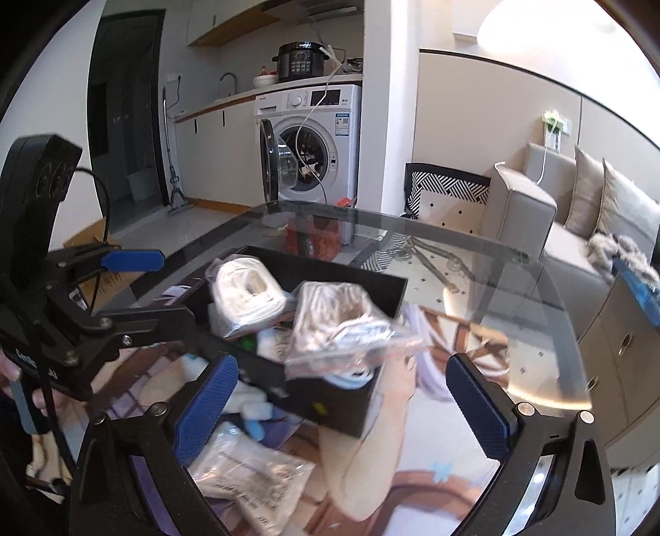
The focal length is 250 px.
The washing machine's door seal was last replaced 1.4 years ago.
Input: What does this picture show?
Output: It shows a gripper's view of a glass table with a dark box of bagged white cables, with a kitchen area and a grey sofa behind.
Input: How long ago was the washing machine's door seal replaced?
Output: 1.4 years ago
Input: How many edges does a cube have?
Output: A cube has twelve edges.
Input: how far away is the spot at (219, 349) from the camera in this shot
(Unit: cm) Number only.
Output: 16.4
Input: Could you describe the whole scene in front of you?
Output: A glass table stands in a home, holding a dark open box with bundled white cables in clear plastic bags, and gripper jaws with blue pads reach in from the edges. Behind it on the left is a kitchen area with a front-loading washing machine under a counter and a black cooker on top. On the right is a light grey sofa with cushions beside a cabinet with drawers.
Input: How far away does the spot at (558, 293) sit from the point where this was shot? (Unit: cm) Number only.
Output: 32.3
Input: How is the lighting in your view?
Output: Bright, with some glare and reflections
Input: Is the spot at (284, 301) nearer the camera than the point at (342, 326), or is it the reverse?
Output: point at (342, 326)
